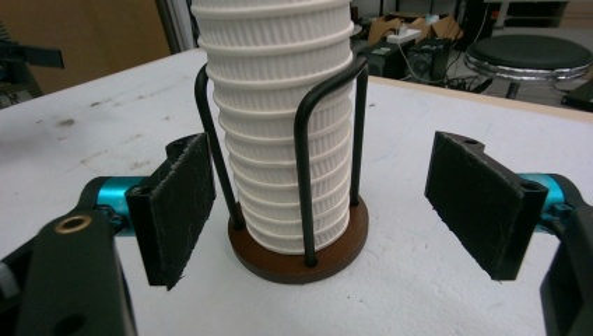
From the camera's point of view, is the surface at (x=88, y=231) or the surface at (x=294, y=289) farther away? the surface at (x=294, y=289)
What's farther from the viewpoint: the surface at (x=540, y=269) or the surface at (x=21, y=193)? the surface at (x=21, y=193)
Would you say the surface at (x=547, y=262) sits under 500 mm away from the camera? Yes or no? yes
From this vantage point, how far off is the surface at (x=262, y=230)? around 199 mm
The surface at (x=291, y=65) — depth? around 130 mm
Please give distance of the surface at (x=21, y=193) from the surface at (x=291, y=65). around 338 mm
